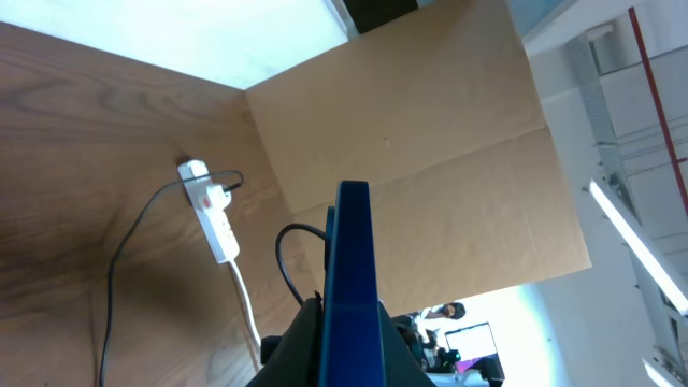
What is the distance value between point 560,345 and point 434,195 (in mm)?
3458

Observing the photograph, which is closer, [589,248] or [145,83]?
[145,83]

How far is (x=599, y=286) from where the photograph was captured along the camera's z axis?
3.303 meters

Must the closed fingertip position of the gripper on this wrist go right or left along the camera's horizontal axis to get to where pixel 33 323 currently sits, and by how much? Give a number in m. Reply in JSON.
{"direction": "left", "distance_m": 0.327}

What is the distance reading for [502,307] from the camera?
3522 millimetres

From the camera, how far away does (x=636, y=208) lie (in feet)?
9.143

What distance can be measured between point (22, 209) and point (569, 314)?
4.112m

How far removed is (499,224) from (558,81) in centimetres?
280.8

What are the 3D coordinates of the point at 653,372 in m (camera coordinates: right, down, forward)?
(2.887, 1.686, 3.267)

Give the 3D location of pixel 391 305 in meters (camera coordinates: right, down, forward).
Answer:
(0.141, 0.352, 1.095)

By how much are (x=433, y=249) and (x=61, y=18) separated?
944 mm

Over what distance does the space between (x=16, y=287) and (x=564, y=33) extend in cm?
338.1

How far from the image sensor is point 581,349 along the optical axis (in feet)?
11.249

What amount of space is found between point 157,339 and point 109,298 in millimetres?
95

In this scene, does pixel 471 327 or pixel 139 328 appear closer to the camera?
pixel 139 328

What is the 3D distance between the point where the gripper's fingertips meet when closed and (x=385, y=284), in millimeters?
1028

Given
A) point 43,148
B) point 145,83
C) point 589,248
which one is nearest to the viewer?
point 43,148

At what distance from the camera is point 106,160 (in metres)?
0.516

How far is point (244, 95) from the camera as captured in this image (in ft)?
3.516

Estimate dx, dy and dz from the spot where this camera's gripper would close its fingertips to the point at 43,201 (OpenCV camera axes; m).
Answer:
(-0.361, -0.024, 0.317)

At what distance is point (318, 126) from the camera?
3.377 ft

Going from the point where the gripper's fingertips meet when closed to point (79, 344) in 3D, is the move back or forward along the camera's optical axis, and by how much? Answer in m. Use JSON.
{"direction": "forward", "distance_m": 0.301}

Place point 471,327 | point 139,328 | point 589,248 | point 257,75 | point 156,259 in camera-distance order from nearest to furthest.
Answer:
point 139,328, point 156,259, point 257,75, point 471,327, point 589,248

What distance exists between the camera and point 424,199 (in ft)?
3.296

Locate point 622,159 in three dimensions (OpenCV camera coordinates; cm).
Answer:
(219.1, -27.0, 274.2)

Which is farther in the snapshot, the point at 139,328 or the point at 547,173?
the point at 547,173

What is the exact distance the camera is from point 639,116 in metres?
2.644
